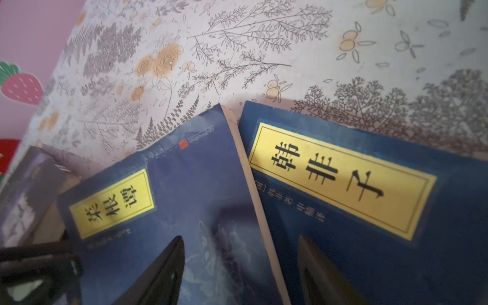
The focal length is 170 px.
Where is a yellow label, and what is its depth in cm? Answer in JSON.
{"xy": [378, 189], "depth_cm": 8.7}
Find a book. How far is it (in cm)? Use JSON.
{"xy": [180, 188], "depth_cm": 12.4}
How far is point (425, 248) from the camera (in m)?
0.077
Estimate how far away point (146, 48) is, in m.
0.243
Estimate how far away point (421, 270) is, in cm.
7.6
